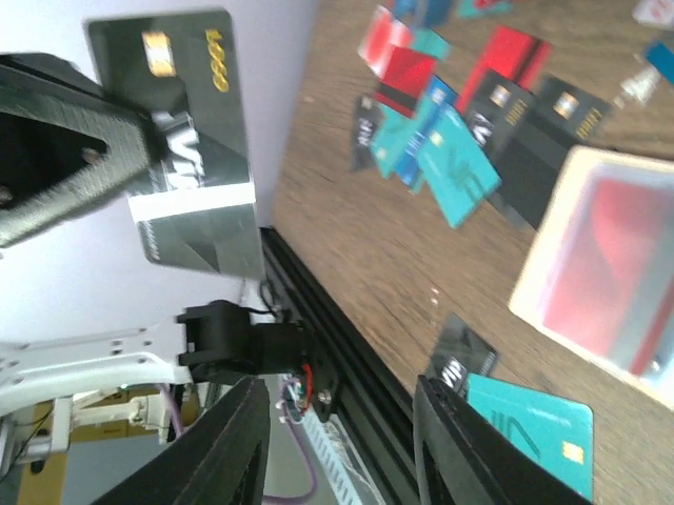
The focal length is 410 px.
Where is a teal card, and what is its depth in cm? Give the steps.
Location: (549, 426)
Edges: (477, 374), (592, 456)
Span in pixels = √((592 - 477)² + (456 - 374)²) = 141 px
Real span ≈ 8.0 cm
Distance from the camera = focal length · real span / span in pixels = 410 · 8.0 / 141 = 23.3 cm
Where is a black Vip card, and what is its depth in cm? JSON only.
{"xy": [461, 352], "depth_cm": 29.9}
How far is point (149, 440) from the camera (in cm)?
348.9
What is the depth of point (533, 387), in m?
0.248
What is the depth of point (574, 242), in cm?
22.5
